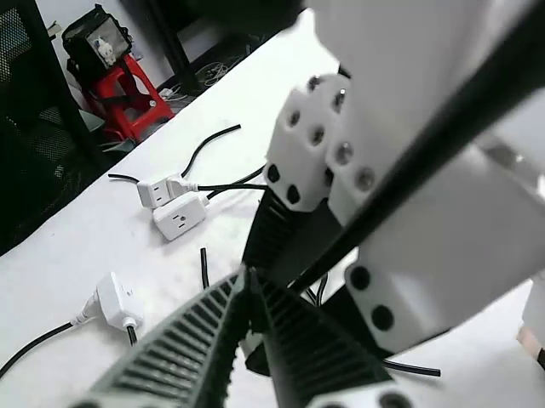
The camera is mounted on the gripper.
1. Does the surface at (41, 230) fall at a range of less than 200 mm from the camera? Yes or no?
No
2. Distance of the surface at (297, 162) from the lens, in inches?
4.4 in or so.
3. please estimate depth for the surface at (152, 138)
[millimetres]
I'd say 472 mm.
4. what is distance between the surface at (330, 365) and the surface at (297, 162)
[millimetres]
About 54 mm.
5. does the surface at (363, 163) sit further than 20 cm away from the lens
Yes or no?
No
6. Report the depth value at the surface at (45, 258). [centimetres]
Its depth is about 38.4 cm.
